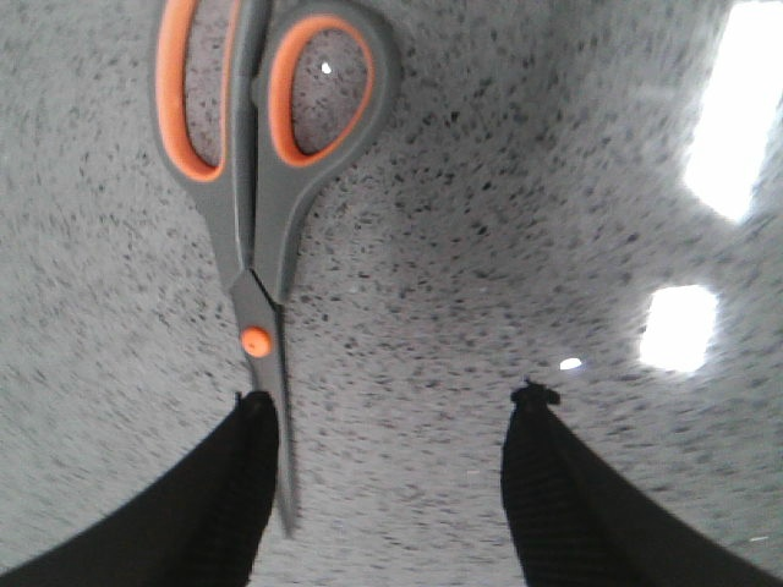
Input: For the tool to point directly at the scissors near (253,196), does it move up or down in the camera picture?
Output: up
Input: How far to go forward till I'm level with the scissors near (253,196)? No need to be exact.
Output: 4 inches
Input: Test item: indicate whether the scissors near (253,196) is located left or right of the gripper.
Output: left
